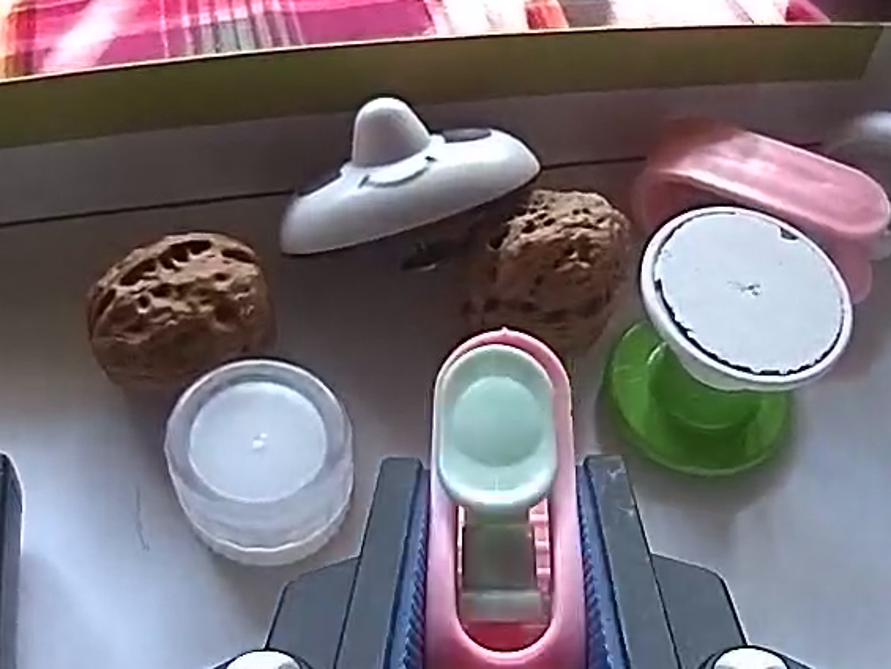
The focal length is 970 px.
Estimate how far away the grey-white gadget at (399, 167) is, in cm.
16.2
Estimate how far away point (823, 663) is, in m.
0.138
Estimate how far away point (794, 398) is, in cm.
17.0
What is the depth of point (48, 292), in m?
0.164
